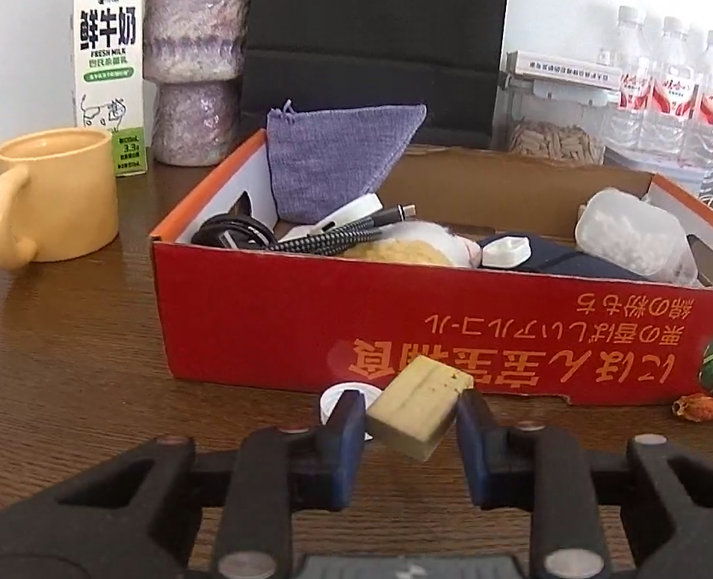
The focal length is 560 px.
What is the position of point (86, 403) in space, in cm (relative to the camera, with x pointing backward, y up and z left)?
(-23.5, -5.3, 12.6)

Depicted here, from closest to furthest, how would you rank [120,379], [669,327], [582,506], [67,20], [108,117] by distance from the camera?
[582,506]
[669,327]
[120,379]
[108,117]
[67,20]

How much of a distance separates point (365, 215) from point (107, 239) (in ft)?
0.73

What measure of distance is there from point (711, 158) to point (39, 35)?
90.0 cm

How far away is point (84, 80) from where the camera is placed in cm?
47.4

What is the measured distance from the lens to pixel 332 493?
9.4 centimetres

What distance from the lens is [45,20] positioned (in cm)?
61.0

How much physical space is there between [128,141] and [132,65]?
78 mm

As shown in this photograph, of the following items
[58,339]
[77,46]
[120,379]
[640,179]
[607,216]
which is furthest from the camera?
[77,46]

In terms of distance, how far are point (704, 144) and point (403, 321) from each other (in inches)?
22.00

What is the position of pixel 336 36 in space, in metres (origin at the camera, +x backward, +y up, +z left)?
(-0.508, 0.246, 0.023)

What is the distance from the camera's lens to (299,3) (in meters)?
0.50

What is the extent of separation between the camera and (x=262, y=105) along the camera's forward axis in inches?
21.36

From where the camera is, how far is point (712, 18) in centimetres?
53.7

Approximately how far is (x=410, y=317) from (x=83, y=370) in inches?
6.50

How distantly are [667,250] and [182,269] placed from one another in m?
0.26

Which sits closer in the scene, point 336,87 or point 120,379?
point 120,379

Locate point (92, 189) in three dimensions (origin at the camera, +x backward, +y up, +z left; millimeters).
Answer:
(-359, 68, 188)

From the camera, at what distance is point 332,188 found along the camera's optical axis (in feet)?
1.34

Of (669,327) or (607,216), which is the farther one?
(607,216)

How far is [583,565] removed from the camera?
0.187 feet

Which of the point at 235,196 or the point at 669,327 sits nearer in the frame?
the point at 669,327

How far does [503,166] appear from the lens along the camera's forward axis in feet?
1.39
